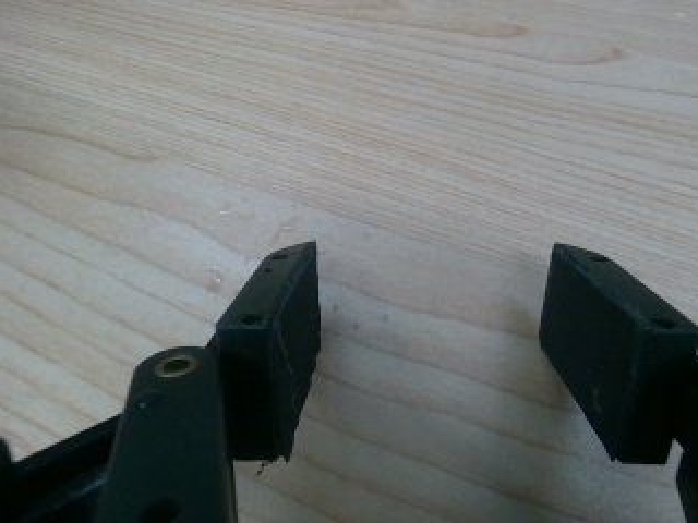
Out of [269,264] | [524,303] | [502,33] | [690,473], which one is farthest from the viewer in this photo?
[502,33]

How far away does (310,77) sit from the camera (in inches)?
6.11

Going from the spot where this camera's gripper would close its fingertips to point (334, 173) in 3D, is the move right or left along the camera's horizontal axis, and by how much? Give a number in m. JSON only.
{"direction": "left", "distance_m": 0.021}

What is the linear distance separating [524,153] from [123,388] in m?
0.120

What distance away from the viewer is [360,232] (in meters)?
0.125

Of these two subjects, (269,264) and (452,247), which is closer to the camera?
(269,264)

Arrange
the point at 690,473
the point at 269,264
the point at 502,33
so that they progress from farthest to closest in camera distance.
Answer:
the point at 502,33 → the point at 269,264 → the point at 690,473

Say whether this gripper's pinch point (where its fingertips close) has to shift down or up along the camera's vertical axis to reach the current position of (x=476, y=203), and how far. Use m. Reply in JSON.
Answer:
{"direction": "up", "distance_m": 0.022}

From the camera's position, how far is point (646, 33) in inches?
6.15

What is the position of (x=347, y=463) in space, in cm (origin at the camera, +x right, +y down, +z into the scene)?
(0.0, 4.1, 9.7)

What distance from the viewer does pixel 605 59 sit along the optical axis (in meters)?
0.151

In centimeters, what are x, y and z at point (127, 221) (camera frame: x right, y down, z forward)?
(-5.9, -1.1, 13.2)

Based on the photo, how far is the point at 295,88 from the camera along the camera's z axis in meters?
0.153

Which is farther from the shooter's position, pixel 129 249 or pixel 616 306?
pixel 129 249

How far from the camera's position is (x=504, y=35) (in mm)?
160

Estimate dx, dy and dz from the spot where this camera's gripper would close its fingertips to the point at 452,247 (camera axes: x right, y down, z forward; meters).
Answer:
(0.009, -0.010, 0.009)

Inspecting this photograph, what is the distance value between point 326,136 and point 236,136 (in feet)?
0.088

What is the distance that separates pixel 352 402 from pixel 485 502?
0.033 m

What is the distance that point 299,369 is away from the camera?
3.20 inches

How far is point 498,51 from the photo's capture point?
15.6cm

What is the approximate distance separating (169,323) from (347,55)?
0.104 m

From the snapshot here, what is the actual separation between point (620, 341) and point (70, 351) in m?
0.115

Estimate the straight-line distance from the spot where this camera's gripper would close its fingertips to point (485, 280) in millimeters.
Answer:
17

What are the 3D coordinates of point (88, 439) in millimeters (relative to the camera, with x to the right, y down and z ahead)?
(-35, 24, 66)

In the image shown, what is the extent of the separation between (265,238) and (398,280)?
0.037m

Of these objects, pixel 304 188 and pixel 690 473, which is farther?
pixel 304 188

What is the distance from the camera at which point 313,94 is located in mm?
151
